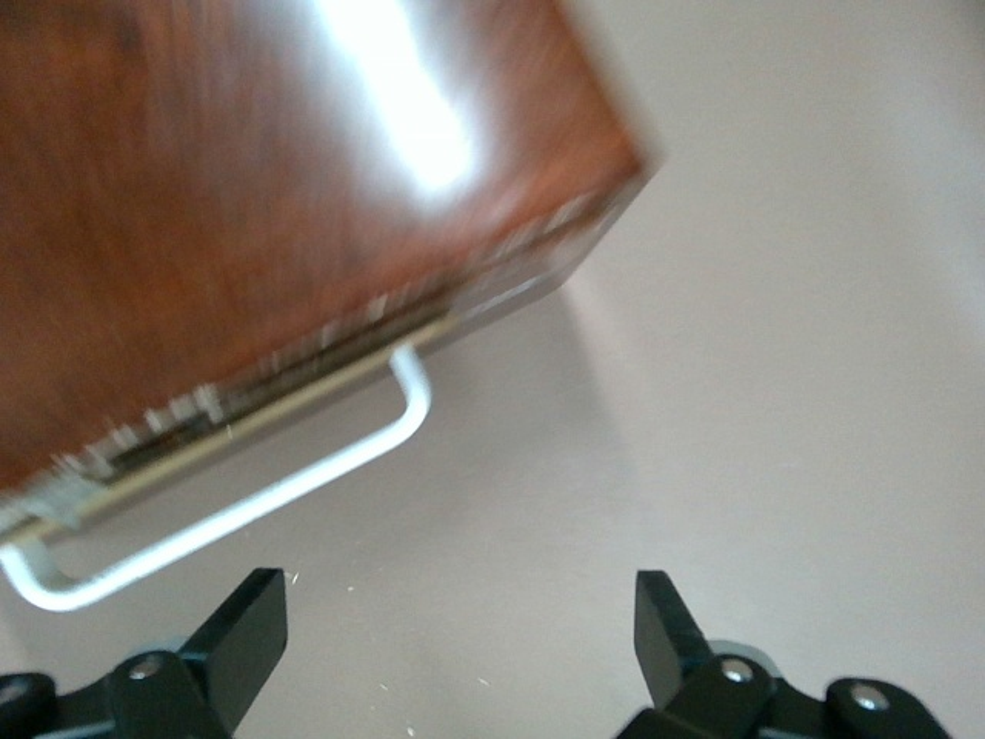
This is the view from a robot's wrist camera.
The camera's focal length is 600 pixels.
- Left or right of the claw is the handle?
- left
- From this vantage point, how far off is the handle?
- 21.2 centimeters
